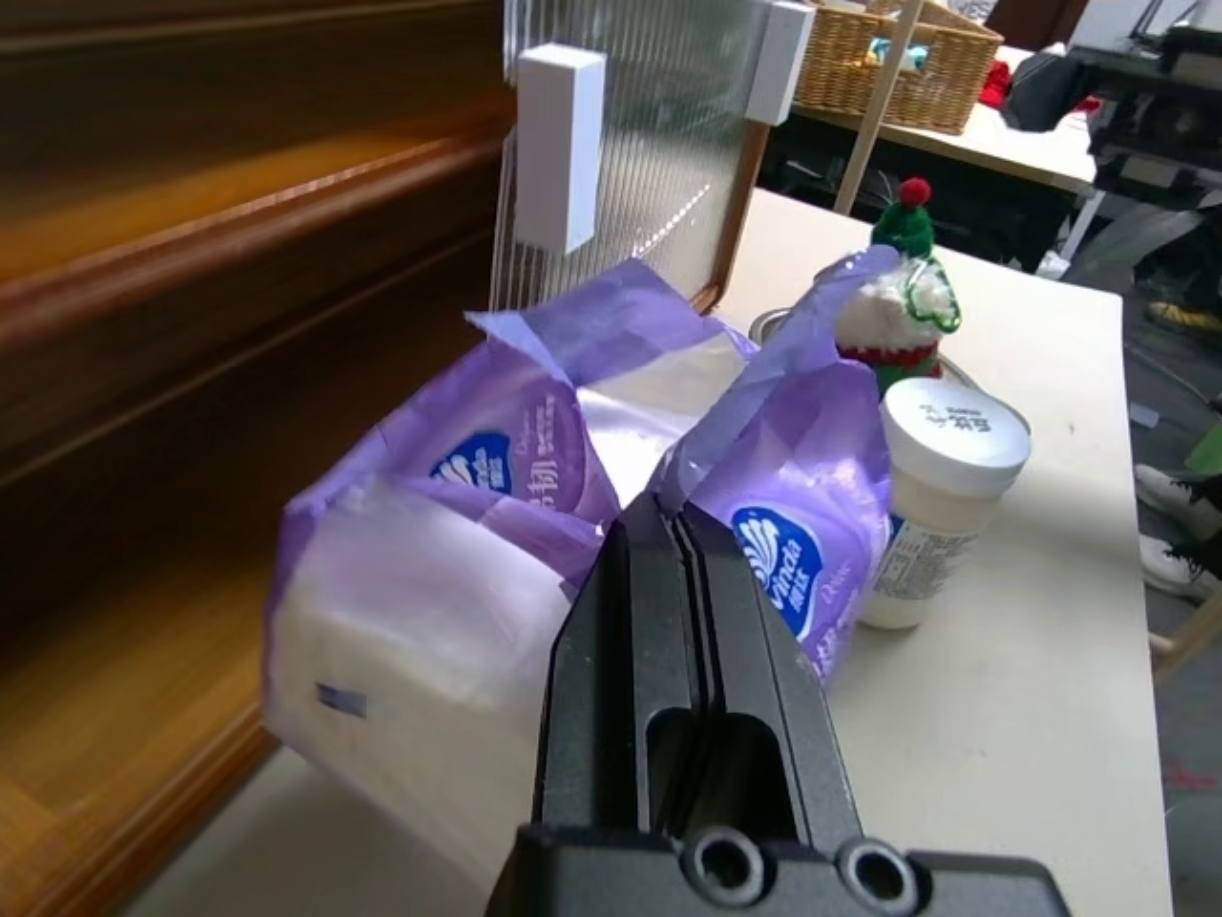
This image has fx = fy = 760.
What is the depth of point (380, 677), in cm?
11.3
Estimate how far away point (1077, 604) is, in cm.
36.2
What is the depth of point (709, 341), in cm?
15.7
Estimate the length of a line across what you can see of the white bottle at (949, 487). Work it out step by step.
Physical span ~ 8.8 cm
Endpoints: (940, 590), (959, 385)
Span in pixels = sqrt((959 - 940)**2 + (590 - 385)**2) = 206 px
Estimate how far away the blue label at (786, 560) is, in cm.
12.9
